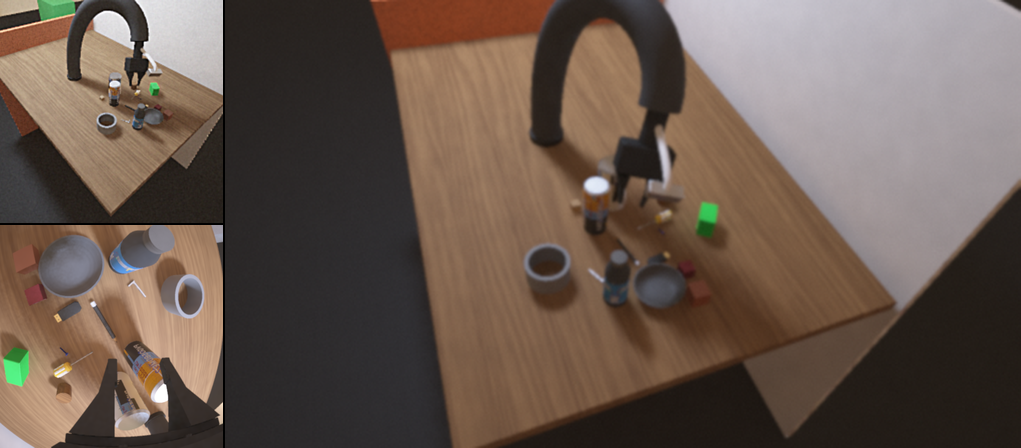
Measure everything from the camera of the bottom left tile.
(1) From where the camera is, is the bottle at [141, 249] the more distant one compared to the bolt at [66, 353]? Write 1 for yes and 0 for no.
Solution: 0
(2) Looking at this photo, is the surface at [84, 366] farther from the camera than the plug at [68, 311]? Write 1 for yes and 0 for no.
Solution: 1
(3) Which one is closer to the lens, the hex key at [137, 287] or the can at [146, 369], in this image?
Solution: the can
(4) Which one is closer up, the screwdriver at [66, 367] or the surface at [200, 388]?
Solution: the screwdriver at [66, 367]
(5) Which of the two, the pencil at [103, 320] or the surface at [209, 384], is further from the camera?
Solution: the surface at [209, 384]
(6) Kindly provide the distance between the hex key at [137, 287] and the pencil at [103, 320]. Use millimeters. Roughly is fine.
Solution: 91 millimeters
